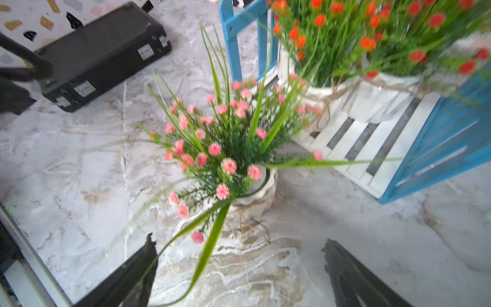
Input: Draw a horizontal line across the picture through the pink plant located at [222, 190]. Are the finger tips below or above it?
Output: below
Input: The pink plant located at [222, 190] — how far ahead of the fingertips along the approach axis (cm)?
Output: 4.1
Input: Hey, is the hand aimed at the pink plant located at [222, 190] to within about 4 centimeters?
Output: yes
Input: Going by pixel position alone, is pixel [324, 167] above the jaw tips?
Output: yes
